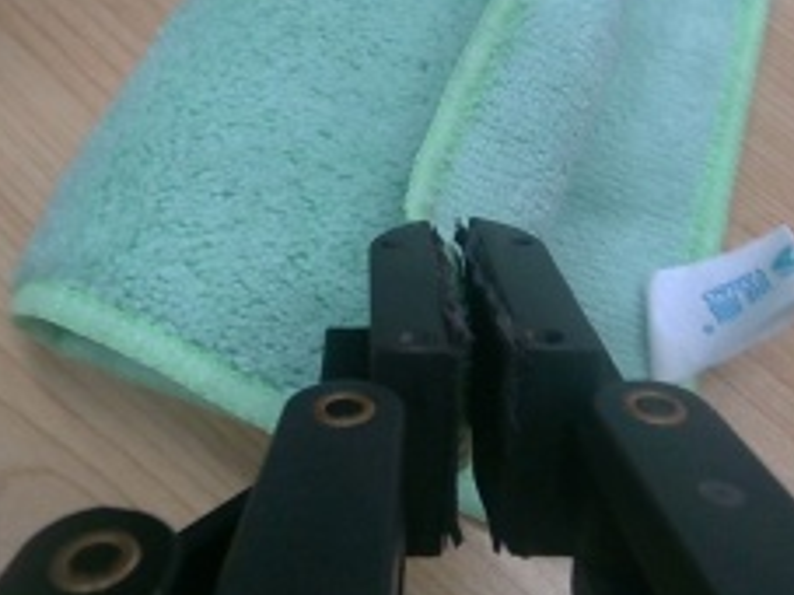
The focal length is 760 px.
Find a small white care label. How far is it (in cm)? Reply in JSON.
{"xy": [729, 295], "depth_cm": 13.6}
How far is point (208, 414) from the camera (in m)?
0.140
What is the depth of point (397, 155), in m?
0.154
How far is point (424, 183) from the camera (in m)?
0.133
